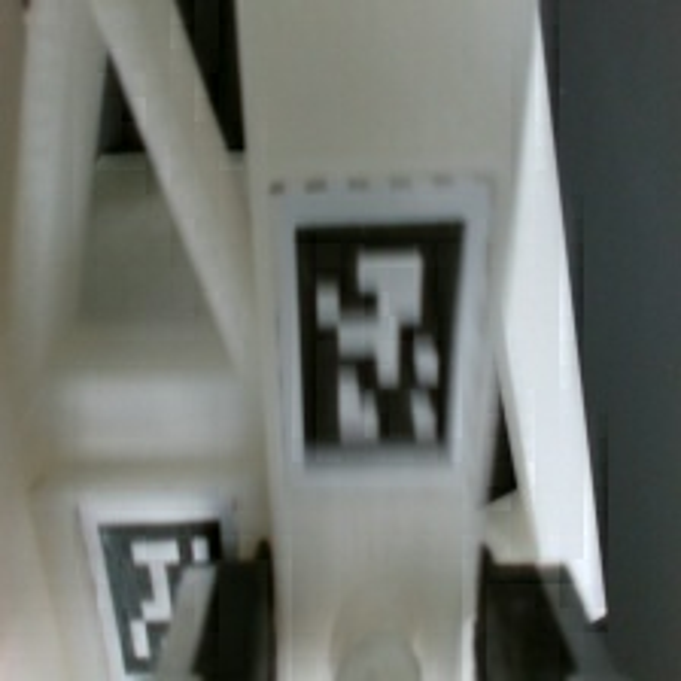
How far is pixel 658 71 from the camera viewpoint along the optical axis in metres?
0.16

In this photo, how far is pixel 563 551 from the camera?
18.1 cm

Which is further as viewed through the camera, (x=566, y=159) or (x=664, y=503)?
(x=664, y=503)

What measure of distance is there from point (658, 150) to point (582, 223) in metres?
0.03

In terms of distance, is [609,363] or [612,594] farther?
[612,594]

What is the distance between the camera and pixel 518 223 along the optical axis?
150mm

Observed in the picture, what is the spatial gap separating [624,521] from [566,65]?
0.402 ft

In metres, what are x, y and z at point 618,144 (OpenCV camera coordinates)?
(0.096, -0.038, 0.169)

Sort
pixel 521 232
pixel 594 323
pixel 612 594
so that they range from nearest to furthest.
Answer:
pixel 521 232
pixel 594 323
pixel 612 594

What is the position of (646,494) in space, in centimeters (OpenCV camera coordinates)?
(13.1, 3.9, 21.1)

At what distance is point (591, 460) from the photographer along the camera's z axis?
8.07 inches

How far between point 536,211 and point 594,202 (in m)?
0.04

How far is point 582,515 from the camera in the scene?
17.8cm

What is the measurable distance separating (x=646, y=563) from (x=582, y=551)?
0.07 metres

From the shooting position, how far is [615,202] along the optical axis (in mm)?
174

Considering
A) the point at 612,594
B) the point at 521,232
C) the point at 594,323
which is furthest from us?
the point at 612,594

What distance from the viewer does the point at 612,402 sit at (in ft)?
0.65

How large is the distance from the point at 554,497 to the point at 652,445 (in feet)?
0.20

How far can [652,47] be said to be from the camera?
0.526 ft

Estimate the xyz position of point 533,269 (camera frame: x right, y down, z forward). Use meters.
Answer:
(0.060, -0.012, 0.153)

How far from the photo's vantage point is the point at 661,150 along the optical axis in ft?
0.56
